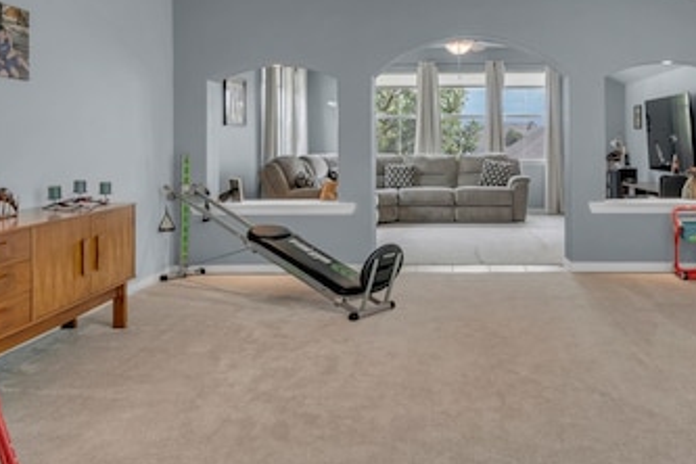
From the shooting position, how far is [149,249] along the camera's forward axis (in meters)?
5.75

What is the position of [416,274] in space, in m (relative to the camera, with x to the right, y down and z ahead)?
(0.65, 0.37, 5.84)

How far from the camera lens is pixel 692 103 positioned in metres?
7.00

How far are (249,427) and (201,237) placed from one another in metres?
3.42

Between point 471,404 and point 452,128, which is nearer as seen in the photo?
point 471,404

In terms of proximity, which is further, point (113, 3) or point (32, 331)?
point (113, 3)

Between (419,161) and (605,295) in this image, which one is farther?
(419,161)

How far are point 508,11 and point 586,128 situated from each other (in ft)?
4.20

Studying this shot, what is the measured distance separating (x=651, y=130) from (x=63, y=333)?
7368mm

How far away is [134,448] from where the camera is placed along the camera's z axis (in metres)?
2.82

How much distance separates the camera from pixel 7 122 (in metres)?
3.93

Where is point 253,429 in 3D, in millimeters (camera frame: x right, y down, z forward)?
(-373, 816, 2915)

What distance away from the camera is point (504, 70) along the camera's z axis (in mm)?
10230

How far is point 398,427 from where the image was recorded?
2832 mm

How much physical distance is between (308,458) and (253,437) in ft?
1.05

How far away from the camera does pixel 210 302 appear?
5.15 m

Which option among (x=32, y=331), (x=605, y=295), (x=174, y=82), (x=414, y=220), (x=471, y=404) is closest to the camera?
(x=471, y=404)

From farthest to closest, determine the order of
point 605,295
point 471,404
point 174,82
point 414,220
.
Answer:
1. point 414,220
2. point 174,82
3. point 605,295
4. point 471,404

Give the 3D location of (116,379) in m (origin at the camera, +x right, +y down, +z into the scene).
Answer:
(-1.16, 0.73, 3.62)

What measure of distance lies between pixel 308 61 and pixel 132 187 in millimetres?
1813

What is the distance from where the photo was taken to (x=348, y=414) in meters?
3.00

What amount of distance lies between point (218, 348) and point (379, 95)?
7.52m

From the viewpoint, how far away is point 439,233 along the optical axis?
8.47 m
